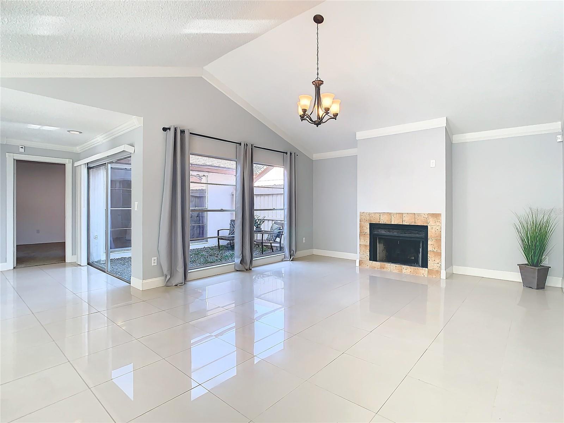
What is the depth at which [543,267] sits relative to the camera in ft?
14.7

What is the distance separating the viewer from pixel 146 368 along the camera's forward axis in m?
2.26

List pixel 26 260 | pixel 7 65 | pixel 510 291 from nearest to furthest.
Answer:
pixel 7 65, pixel 510 291, pixel 26 260

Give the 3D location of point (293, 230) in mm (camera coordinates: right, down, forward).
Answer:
(263, 429, 6758)

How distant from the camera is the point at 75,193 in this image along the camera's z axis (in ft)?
20.7

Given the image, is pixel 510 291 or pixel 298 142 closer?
pixel 510 291

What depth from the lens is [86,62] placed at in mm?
3480

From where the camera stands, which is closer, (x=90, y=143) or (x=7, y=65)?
(x=7, y=65)

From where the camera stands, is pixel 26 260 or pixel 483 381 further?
pixel 26 260

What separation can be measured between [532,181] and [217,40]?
5.31 meters

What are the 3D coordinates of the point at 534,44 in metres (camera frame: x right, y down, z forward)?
(2.84, -1.88, 3.31)

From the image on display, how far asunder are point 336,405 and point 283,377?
45cm

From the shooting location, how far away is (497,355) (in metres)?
2.50

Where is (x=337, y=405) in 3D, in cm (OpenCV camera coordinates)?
(35, 122, 185)

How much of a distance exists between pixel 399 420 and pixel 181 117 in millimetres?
4699

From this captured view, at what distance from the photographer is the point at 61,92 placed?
3545mm

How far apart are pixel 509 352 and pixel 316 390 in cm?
182

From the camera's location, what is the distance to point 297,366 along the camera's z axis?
7.55ft

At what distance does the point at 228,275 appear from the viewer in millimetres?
5406

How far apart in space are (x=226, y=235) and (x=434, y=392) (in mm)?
4456

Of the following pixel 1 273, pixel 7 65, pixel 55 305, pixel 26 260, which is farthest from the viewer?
pixel 26 260

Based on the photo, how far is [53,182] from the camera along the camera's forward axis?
9.16 metres

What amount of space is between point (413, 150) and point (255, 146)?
3.01 metres
